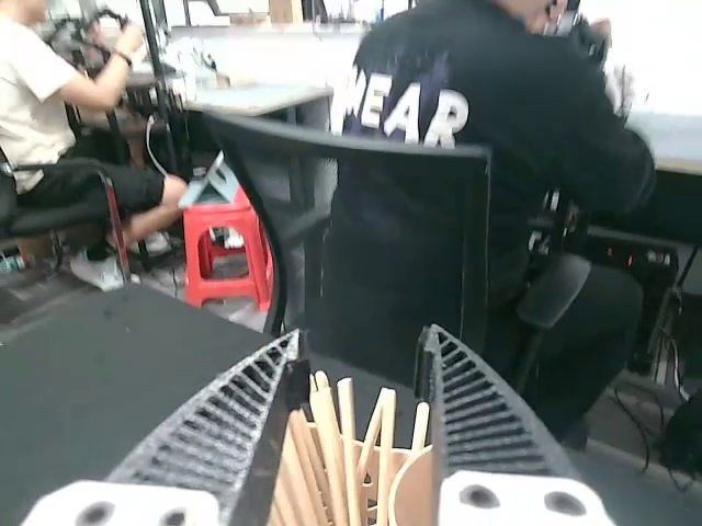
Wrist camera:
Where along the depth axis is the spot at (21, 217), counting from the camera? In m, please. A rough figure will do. 1.53 meters
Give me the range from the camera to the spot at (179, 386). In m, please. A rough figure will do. 0.48 meters
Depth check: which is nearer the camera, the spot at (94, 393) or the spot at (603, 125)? the spot at (94, 393)
